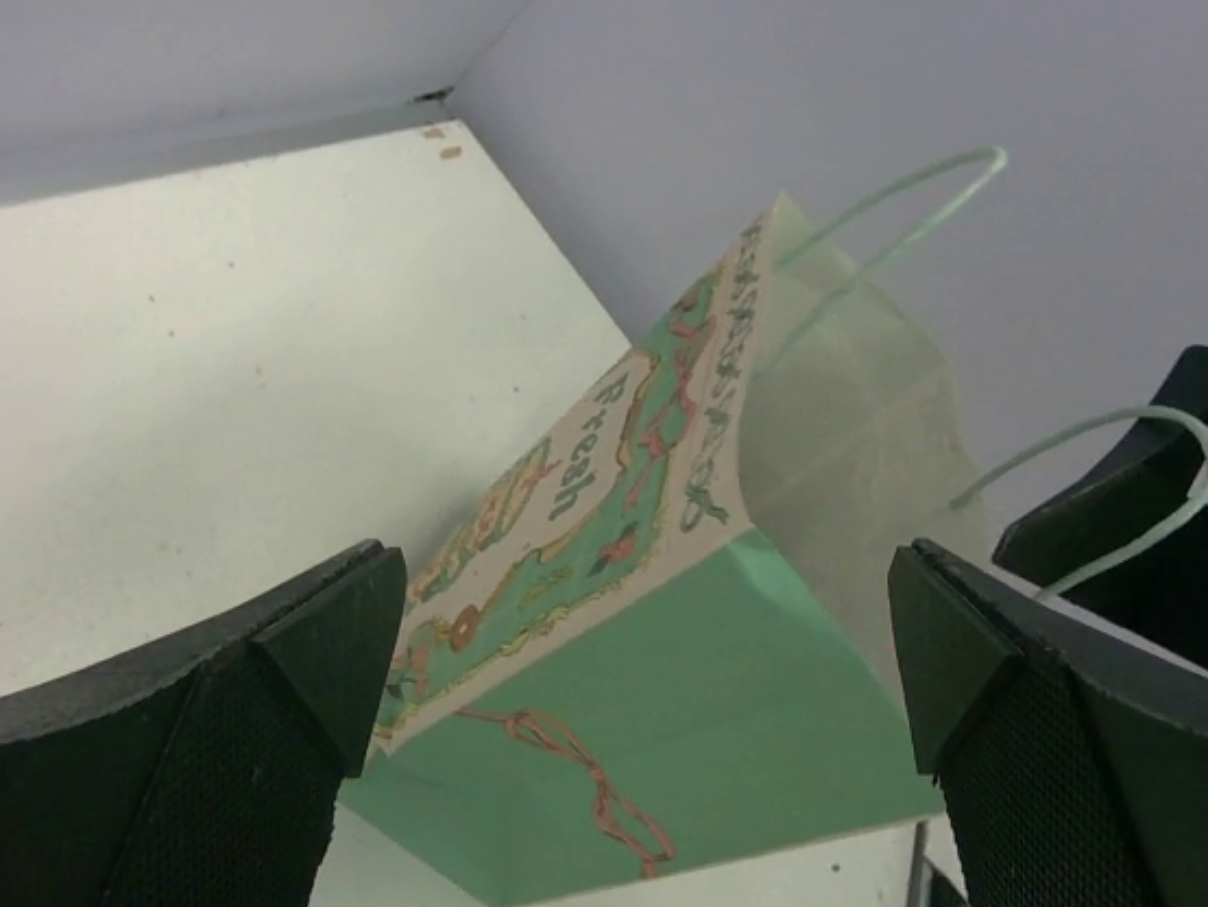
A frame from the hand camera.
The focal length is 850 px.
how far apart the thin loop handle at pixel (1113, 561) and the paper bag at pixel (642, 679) 160 mm
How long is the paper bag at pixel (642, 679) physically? 315 mm
